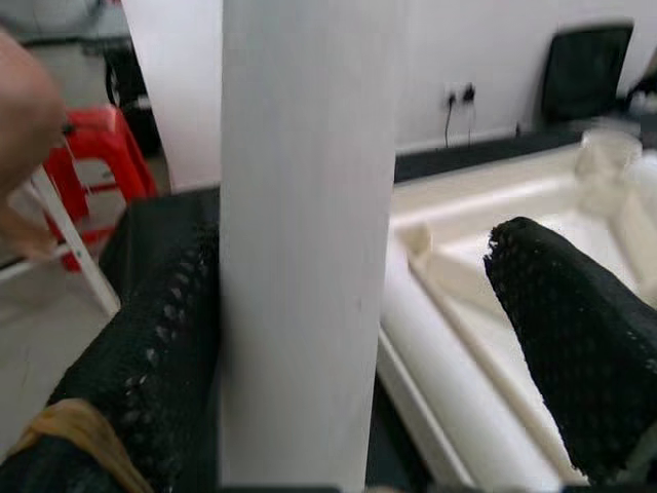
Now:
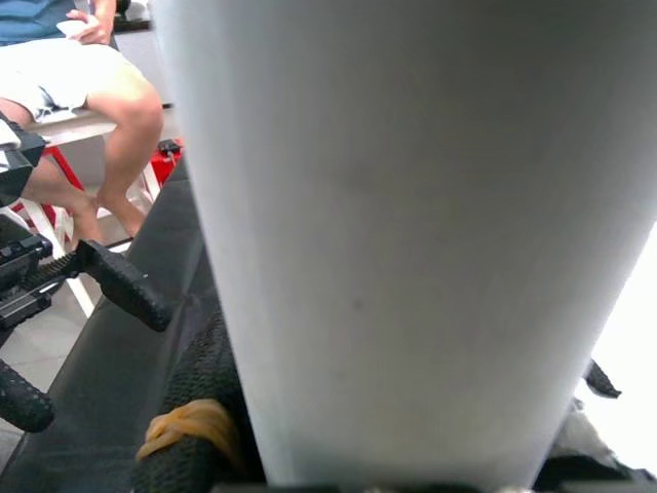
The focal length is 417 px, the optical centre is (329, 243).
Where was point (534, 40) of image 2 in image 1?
out of view
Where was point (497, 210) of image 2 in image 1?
out of view
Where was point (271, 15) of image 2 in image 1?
out of view
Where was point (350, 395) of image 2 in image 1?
out of view
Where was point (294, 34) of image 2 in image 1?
out of view
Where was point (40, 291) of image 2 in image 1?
out of view
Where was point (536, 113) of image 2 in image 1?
out of view
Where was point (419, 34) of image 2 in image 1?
out of view
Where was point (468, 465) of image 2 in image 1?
out of view
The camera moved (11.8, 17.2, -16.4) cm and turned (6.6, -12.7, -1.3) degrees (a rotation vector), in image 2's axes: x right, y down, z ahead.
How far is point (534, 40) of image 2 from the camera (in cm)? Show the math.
Same point in image 1: out of view, so can't triangulate
Depth by eye: about 3.5 cm
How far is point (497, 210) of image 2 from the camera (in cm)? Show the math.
Same point in image 1: out of view, so can't triangulate
Depth by eye: about 4.0 cm
